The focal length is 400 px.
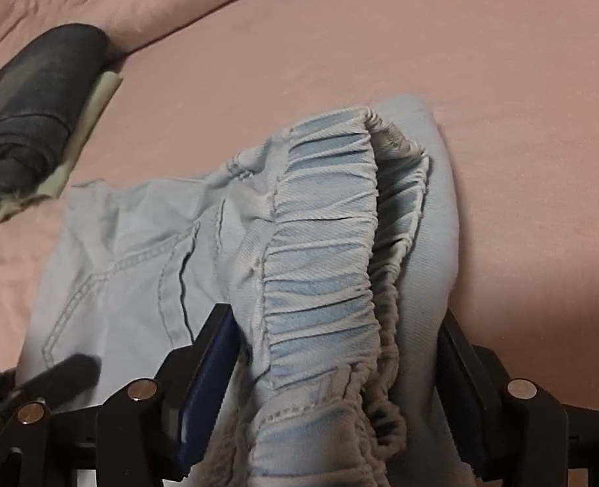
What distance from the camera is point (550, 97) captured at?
0.147 metres

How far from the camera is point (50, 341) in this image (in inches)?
7.60

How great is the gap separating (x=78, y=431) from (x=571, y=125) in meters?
0.196

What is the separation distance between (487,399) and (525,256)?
7.4 centimetres

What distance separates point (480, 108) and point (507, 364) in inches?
4.53

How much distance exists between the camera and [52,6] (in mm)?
638

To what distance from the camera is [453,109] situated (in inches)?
6.79

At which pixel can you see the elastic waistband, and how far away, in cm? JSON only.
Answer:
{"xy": [324, 232], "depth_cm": 11.2}

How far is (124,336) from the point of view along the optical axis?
0.579 ft

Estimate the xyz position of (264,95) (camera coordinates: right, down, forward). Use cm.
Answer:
(-2.4, -9.8, 25.7)

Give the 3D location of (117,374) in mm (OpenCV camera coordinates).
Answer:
(-88, 64, 173)

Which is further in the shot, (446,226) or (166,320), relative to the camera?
(166,320)

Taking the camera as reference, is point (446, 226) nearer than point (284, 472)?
No

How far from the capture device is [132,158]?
0.317 metres

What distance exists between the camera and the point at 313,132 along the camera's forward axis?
0.121m

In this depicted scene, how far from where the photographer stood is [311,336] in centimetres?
10.1

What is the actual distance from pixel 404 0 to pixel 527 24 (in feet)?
0.312

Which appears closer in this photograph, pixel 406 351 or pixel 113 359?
pixel 406 351
